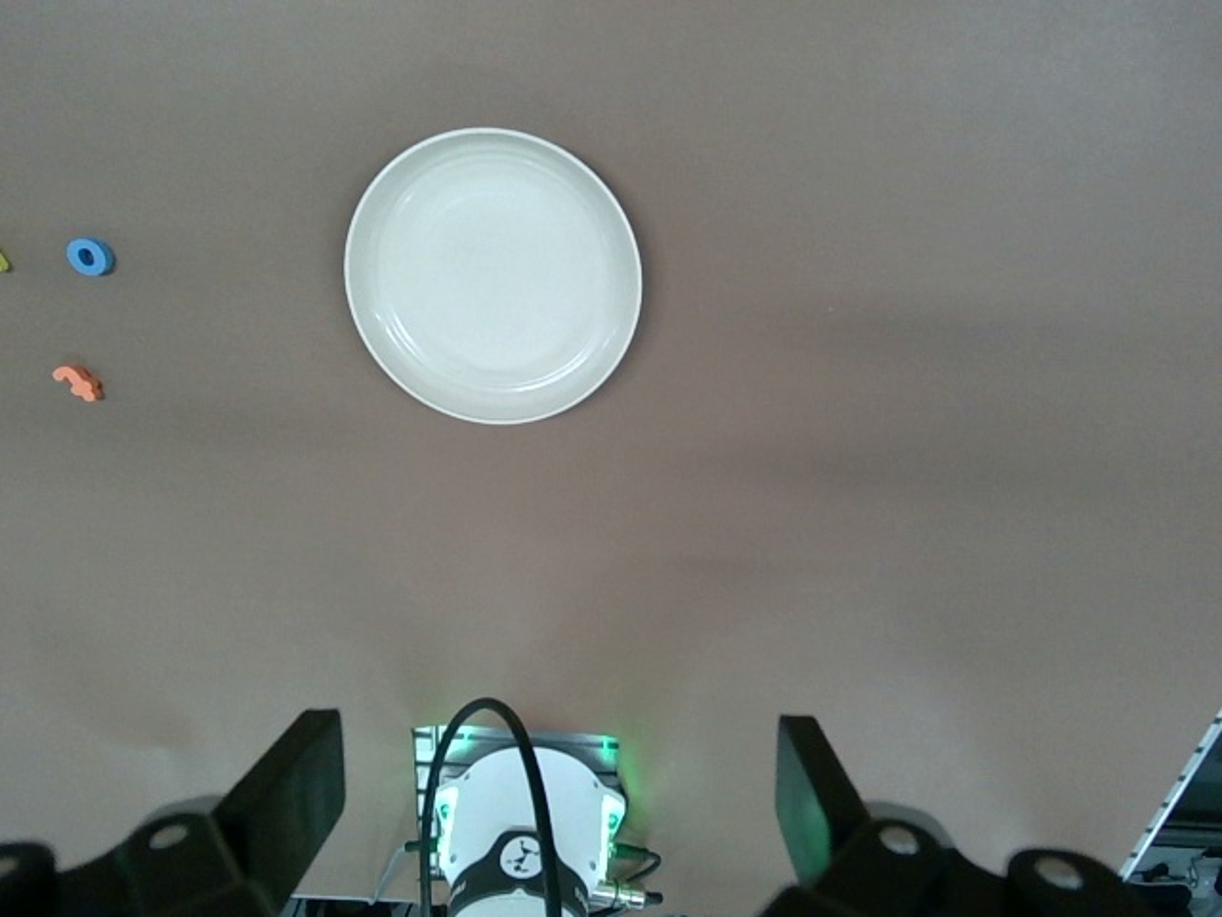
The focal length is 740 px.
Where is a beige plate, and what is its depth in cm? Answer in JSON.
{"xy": [495, 276], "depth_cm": 51.4}
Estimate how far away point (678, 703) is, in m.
0.690
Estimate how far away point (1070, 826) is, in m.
0.771
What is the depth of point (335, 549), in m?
0.614
